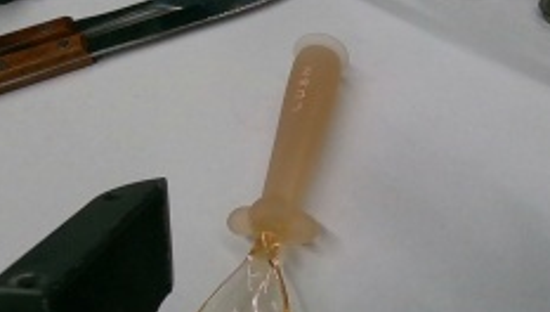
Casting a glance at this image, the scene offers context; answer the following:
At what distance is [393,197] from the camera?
158 mm

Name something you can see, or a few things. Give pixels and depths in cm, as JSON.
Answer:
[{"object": "amber plastic spoon", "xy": [286, 202], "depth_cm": 15.7}]

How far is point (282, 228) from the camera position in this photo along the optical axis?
15.2cm

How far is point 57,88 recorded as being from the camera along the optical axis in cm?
22.8

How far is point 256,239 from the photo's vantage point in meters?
0.153

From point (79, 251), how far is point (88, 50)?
180mm

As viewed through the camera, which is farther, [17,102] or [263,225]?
[17,102]

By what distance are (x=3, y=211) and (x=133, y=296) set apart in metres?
0.131

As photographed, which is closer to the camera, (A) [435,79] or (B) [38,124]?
(A) [435,79]

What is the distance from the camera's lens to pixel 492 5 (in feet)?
0.677

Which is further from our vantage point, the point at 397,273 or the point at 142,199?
the point at 397,273

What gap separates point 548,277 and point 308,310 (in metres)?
0.066

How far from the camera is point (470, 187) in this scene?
0.154 metres

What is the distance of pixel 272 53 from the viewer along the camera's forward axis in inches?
8.45

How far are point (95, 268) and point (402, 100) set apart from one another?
0.139m

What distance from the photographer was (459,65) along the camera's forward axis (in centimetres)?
18.9

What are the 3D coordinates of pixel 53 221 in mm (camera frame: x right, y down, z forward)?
(-73, 22, 180)

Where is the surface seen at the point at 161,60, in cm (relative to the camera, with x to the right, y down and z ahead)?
(-4.8, -4.1, 22.6)
